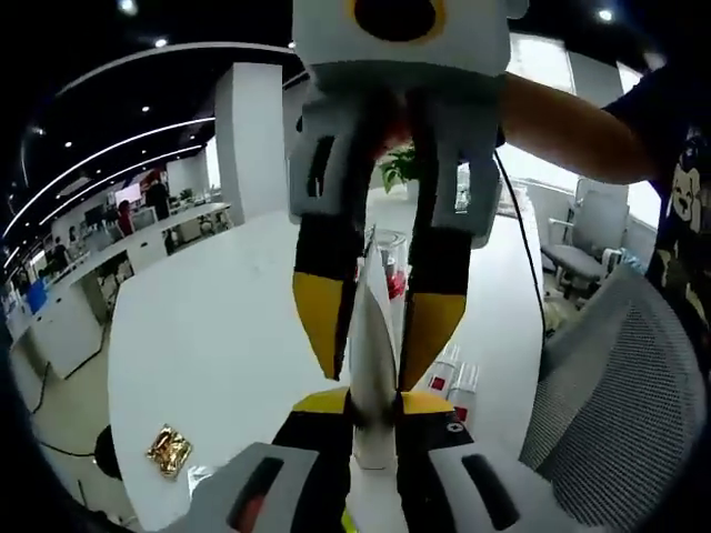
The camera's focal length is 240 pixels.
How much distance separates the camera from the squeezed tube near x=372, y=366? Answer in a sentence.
The depth is 8.8 centimeters.
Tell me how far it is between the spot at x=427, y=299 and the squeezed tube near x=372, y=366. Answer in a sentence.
It's about 3.4 centimeters.
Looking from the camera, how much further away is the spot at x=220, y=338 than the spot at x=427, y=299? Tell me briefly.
Just about 24.5 centimeters.
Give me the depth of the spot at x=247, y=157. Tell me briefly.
Roughly 218.3 centimeters.
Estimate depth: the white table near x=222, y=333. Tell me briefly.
Maybe 33.6 centimeters.
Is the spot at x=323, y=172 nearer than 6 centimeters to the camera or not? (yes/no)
no
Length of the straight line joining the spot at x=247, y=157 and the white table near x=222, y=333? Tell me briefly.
Around 264.5 centimeters.
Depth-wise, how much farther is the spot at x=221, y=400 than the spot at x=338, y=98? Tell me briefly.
Around 14.5 centimeters, I think.
